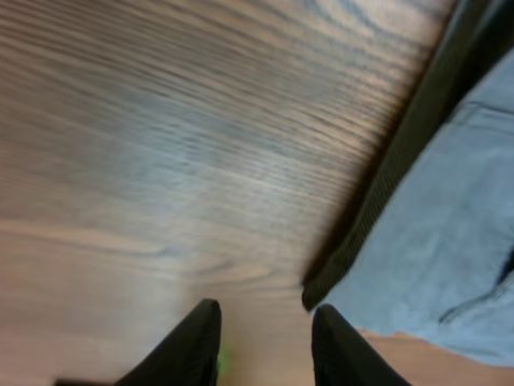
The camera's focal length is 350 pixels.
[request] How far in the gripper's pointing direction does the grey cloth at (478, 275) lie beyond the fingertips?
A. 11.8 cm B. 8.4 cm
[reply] A. 11.8 cm
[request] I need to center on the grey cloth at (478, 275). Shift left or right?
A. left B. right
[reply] B. right
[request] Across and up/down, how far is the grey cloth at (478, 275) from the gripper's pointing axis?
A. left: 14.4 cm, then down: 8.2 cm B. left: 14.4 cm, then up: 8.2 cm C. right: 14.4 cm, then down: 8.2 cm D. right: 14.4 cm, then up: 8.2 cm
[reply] C. right: 14.4 cm, then down: 8.2 cm
